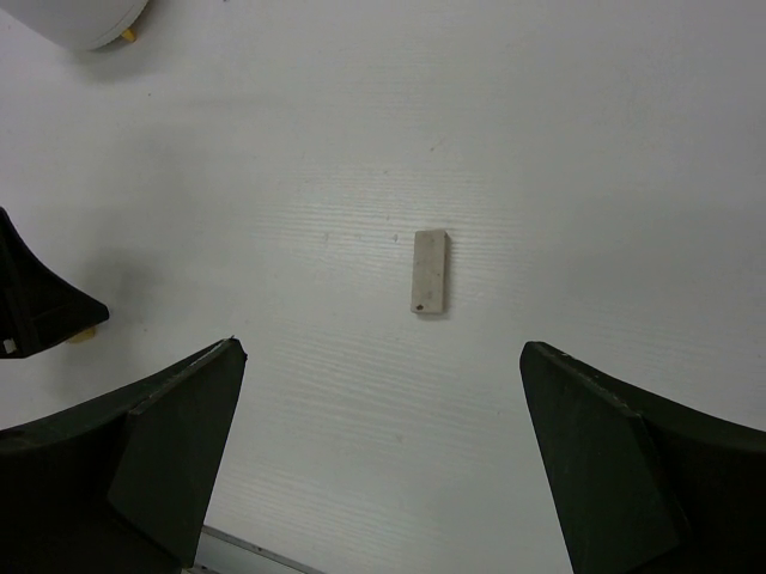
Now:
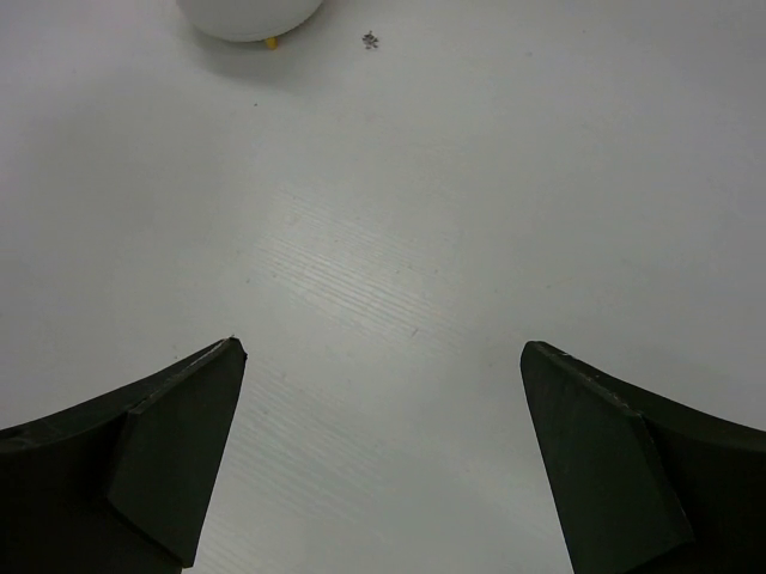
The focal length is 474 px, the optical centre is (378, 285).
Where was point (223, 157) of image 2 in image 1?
[123, 153]
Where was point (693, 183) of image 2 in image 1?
out of view
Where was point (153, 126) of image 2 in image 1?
[65, 150]
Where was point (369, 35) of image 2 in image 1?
out of view
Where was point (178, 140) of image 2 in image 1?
[87, 154]
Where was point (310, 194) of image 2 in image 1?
[199, 154]
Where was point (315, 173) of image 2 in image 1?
[198, 135]
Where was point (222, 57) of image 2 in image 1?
[99, 67]
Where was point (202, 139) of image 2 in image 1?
[104, 145]
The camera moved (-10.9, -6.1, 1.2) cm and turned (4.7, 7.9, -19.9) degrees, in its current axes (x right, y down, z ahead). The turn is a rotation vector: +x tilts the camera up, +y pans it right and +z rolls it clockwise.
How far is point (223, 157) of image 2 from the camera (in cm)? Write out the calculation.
In image 1: (123, 153)
Lens distortion: small
Without the rotation = (123, 153) rotated by (-4.7, -7.9, 19.9) degrees = (101, 91)
Disparity in x = 101 - 223 = -122 px
Pixels from centre = 101 - 378 = -277 px
Depth = (focal length × move right - pixels from centre × move ahead) / disparity = (474 × (-10.9) - (-277) × 1.2) / (-122) = (-5166.6 - (-332.4)) / (-122) = -4834.2 / (-122) = 39.6 cm
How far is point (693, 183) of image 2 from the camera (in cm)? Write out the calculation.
In image 1: out of view, so can't triangulate
Estimated depth ≈ 34.3 cm
